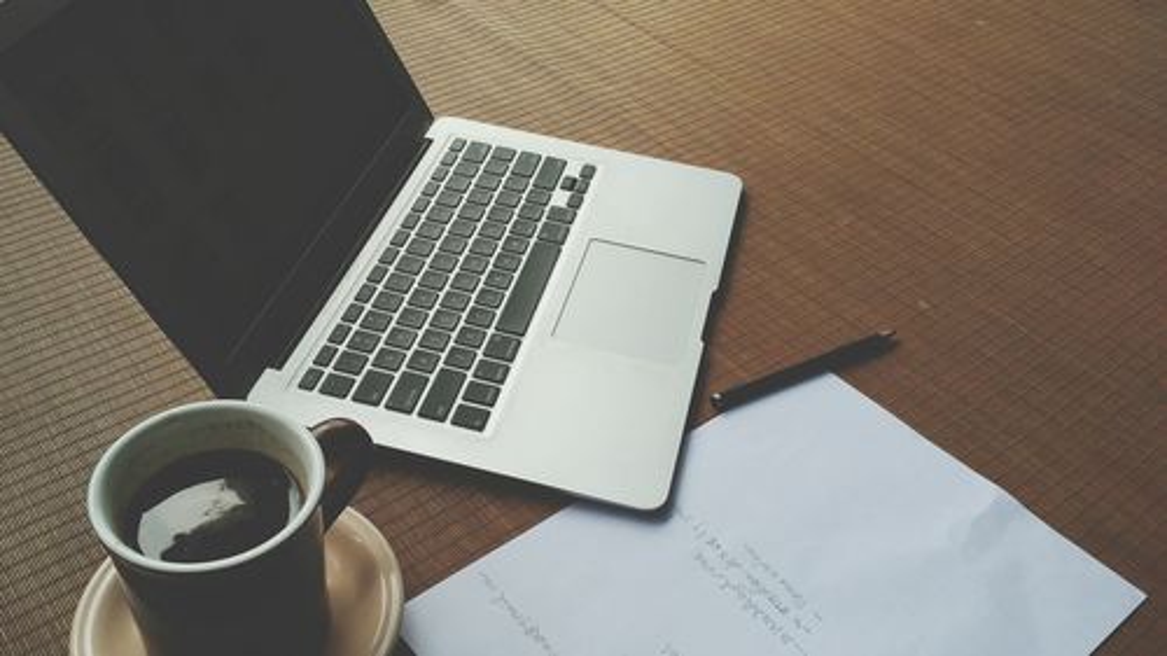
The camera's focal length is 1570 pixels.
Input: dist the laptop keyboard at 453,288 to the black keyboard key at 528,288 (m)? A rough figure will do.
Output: 0.04 m
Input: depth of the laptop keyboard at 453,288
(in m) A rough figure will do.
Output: 0.92 m
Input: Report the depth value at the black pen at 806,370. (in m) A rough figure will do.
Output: 0.90 m
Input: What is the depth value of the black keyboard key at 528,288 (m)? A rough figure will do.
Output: 0.93 m
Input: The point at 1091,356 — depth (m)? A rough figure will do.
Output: 0.92 m
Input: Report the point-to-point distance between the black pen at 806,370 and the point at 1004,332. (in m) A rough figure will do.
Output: 0.13 m
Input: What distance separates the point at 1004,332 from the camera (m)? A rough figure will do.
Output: 0.93 m
